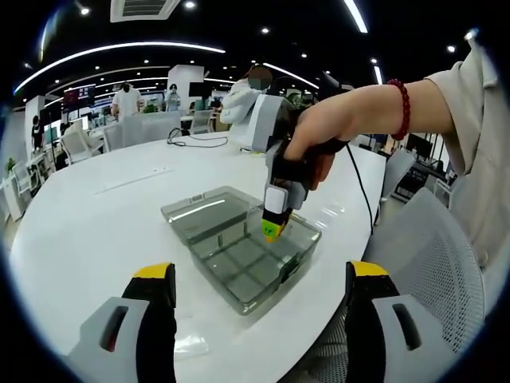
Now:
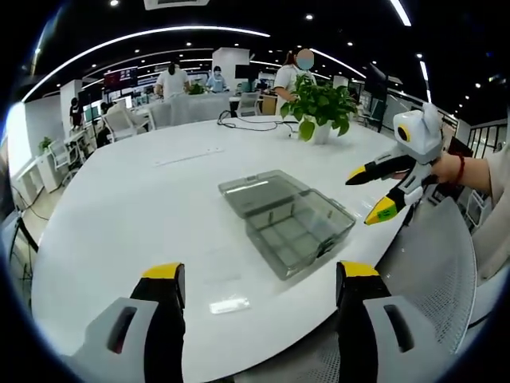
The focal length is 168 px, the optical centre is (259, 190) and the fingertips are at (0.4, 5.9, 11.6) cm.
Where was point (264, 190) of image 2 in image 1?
[212, 210]
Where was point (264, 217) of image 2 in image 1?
[212, 242]
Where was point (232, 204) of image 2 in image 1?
[175, 230]
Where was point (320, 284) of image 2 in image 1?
[289, 315]
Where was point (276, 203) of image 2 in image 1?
[226, 224]
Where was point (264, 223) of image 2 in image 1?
[212, 250]
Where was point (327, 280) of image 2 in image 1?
[297, 308]
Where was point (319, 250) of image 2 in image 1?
[283, 274]
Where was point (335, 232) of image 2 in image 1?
[300, 249]
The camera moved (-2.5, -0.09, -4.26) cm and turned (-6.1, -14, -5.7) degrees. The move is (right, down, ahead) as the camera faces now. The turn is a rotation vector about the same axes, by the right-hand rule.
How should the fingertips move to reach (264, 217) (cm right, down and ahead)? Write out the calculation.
Same point in image 1: (212, 242)
Lens distortion: too large to triangulate
Estimated depth ~ 29.4 cm
Right of the camera = (x - centre x) * depth / focal length = (264 - 259) * 29.4 / 168 = 0.9 cm
Down from the camera = (y - centre y) * depth / focal length = (217 - 190) * 29.4 / 168 = 4.7 cm
From the fingertips = (right, down, depth) - fingertips = (0.9, 4.7, 29.4) - (0.4, 5.9, 11.6) = (0.5, -1.2, 17.8) cm
Would closing now pinch that exact spot? no
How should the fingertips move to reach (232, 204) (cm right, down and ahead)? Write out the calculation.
Same point in image 1: (175, 230)
Lens distortion: too large to triangulate
Estimated depth ~ 30.4 cm
Right of the camera = (x - centre x) * depth / focal length = (232 - 259) * 30.4 / 168 = -4.9 cm
Down from the camera = (y - centre y) * depth / focal length = (204 - 190) * 30.4 / 168 = 2.5 cm
From the fingertips = (right, down, depth) - fingertips = (-4.9, 2.5, 30.4) - (0.4, 5.9, 11.6) = (-5.3, -3.4, 18.8) cm
Would closing now pinch that exact spot? no
